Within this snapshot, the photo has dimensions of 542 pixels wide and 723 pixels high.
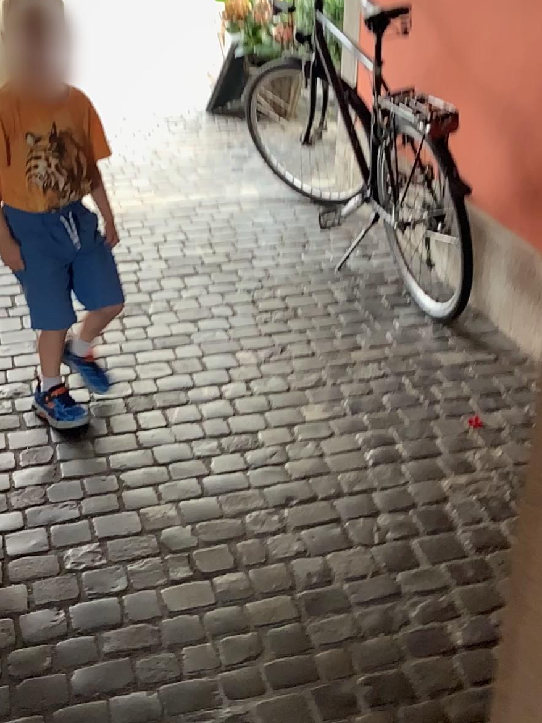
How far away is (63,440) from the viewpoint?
2.68m

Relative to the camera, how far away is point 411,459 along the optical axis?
2639mm

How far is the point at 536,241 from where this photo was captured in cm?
321

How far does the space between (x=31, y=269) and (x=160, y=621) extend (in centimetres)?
98

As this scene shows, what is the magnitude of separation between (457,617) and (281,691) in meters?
0.44

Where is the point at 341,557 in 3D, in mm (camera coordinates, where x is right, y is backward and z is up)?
(164, -2281, -450)

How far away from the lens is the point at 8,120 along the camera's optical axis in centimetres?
236

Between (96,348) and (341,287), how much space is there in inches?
40.2

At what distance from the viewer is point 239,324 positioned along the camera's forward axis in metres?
3.34

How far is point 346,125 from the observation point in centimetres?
359

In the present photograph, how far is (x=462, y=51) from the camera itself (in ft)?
11.0

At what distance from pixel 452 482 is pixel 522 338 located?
806 mm

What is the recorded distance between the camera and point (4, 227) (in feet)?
8.22

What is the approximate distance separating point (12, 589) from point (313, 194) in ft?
8.58

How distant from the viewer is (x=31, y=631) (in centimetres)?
205

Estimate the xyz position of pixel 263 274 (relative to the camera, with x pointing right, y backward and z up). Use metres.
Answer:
(-0.03, -3.72, 0.33)

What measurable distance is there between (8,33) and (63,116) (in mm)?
256

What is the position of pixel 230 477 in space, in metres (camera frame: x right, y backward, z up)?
(-0.10, -2.56, -0.30)
